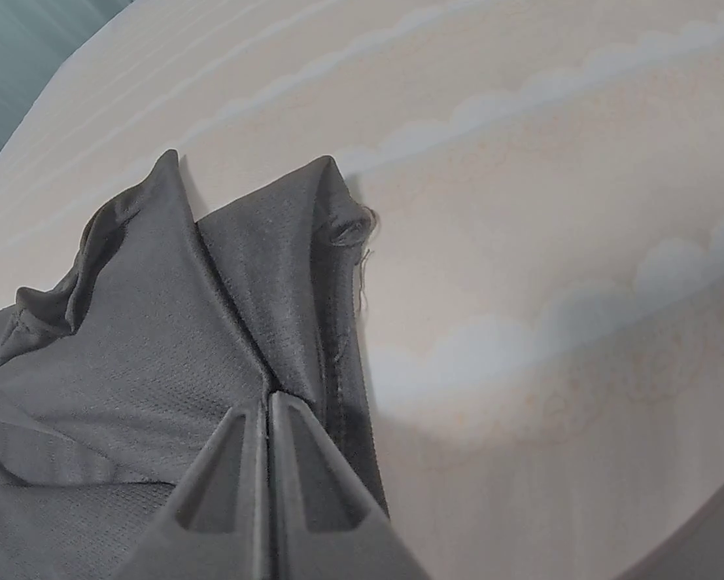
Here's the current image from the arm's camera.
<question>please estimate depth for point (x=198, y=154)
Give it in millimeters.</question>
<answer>162 mm.</answer>
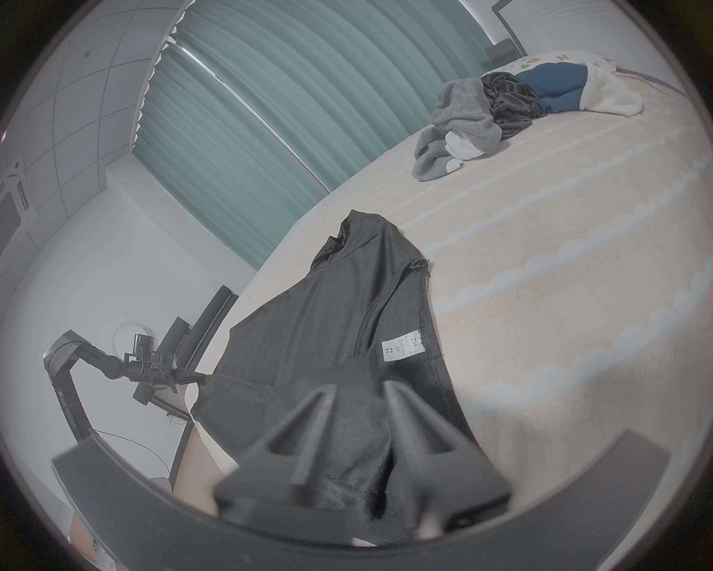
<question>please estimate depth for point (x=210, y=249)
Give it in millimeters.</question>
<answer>2132 mm.</answer>
